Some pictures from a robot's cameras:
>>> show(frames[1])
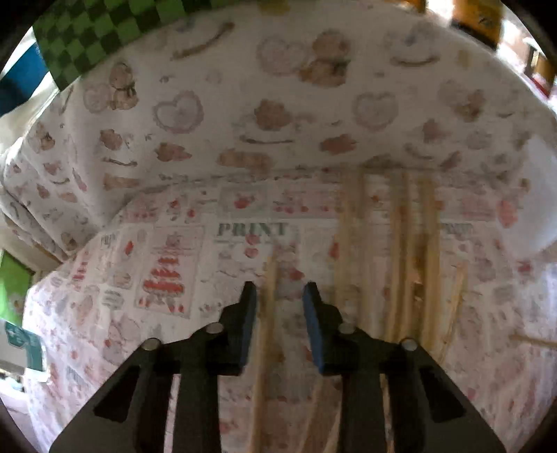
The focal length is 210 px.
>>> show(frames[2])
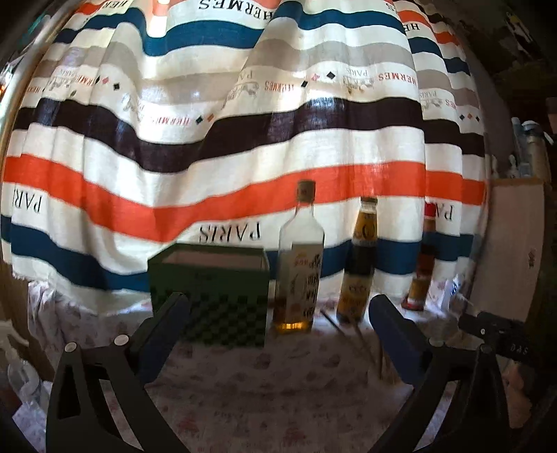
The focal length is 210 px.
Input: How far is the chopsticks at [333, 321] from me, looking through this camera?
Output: 38.3 cm
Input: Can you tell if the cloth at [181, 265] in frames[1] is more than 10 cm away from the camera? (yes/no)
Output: Yes
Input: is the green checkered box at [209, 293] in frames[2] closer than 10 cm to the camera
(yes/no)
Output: No
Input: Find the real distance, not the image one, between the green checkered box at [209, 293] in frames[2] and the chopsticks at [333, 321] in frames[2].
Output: 24.8 cm
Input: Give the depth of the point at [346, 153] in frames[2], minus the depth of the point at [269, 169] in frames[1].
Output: 17.2 cm
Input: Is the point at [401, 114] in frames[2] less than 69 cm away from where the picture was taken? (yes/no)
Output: Yes
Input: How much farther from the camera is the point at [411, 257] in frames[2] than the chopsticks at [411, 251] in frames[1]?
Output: 20.0 cm
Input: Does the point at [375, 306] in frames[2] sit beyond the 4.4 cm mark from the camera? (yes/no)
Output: Yes
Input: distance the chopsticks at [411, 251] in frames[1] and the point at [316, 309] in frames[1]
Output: 9.2 cm
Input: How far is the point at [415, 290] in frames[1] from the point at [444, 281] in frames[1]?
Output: 3.1 cm
